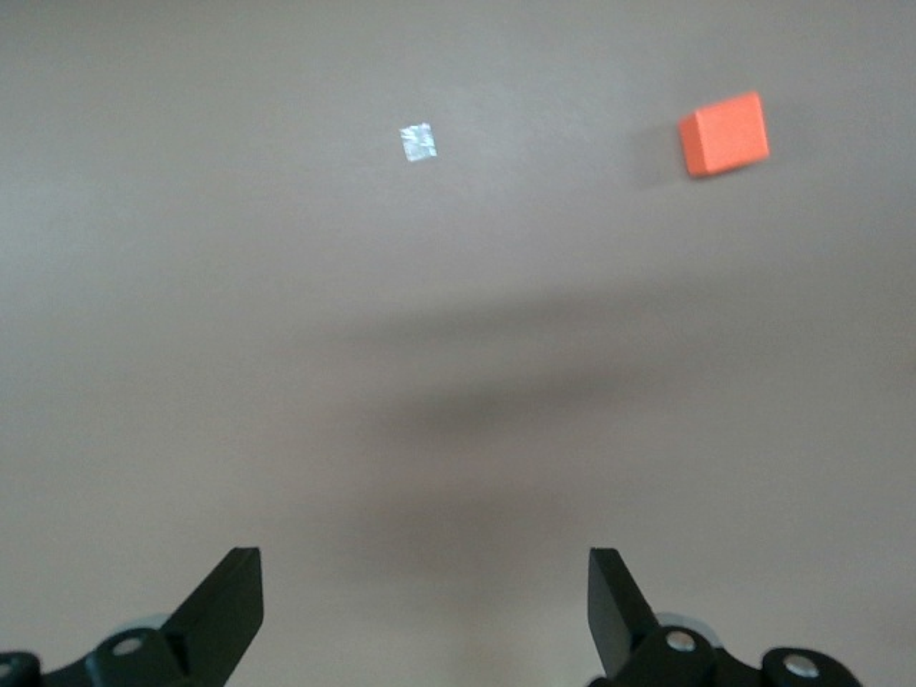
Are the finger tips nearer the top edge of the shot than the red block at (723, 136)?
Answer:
No.
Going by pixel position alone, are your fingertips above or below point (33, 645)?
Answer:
In the image, the fingertips are above point (33, 645).
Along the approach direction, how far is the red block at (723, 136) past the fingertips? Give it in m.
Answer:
Approx. 0.293 m.
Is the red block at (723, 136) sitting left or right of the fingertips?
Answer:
The answer is right.
